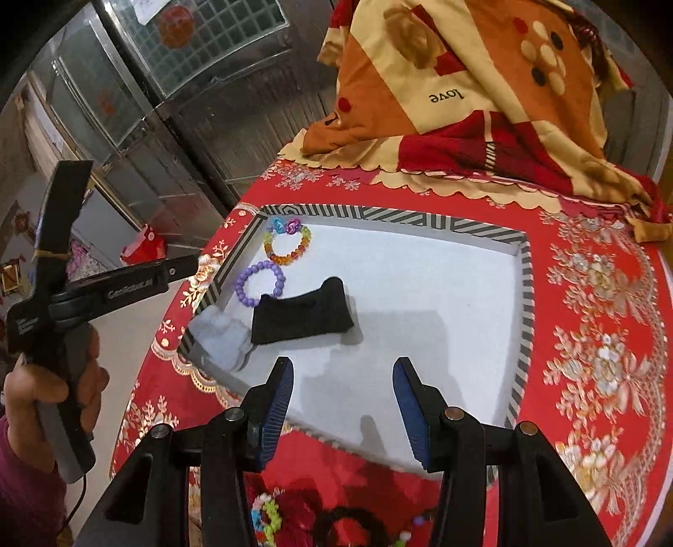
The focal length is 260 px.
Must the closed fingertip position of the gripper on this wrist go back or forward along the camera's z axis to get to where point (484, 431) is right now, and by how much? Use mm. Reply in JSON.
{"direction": "back", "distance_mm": 65}

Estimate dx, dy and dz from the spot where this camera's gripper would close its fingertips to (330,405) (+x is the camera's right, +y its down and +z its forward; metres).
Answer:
(-0.009, 0.058, 0.086)

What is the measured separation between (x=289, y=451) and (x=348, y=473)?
0.058 m

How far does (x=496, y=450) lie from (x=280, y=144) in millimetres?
927

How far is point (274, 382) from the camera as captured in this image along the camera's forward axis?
98mm

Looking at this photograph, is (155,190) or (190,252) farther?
(190,252)

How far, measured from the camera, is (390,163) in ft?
1.138

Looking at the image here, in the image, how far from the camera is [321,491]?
7.04 inches

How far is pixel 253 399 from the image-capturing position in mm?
86

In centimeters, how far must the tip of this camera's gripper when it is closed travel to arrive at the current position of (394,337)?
11.2

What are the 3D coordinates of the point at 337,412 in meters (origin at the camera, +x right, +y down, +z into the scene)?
(-0.001, 0.099, 0.211)

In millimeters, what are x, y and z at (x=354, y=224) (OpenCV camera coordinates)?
(18, -90, 302)

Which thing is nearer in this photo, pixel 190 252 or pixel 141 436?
pixel 141 436

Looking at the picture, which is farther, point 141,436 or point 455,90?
point 455,90

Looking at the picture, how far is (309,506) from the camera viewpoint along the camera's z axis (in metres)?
0.154

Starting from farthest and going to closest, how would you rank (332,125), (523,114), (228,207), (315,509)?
(228,207) > (332,125) > (523,114) > (315,509)

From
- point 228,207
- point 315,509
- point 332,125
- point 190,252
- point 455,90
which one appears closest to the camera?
point 315,509

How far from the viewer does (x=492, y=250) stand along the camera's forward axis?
24.0 cm

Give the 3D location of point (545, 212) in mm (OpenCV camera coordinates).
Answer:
(272, -114, 248)

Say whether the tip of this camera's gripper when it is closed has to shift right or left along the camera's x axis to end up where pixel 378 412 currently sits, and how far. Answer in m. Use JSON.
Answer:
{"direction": "right", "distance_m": 0.031}

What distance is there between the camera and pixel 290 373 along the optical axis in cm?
11.8

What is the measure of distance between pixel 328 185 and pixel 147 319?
6.615 ft

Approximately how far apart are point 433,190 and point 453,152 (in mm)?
77

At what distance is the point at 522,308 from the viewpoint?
187 millimetres

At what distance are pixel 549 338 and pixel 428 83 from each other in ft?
1.361

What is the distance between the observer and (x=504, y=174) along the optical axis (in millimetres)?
285

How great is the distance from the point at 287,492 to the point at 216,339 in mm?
161
